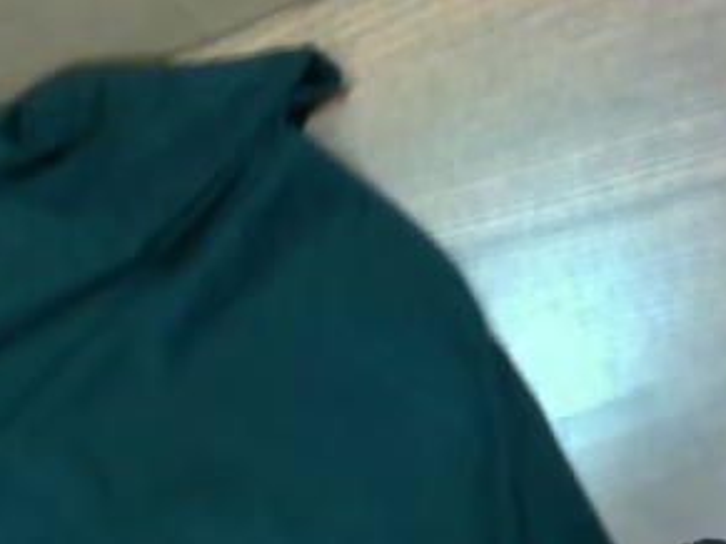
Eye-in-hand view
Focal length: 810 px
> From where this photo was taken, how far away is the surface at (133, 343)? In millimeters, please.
443
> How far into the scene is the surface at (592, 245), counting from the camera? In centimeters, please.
40
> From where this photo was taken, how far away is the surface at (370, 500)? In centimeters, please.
40
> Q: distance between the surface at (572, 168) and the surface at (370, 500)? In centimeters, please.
19
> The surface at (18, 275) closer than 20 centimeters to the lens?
No
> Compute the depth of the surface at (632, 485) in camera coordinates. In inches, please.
15
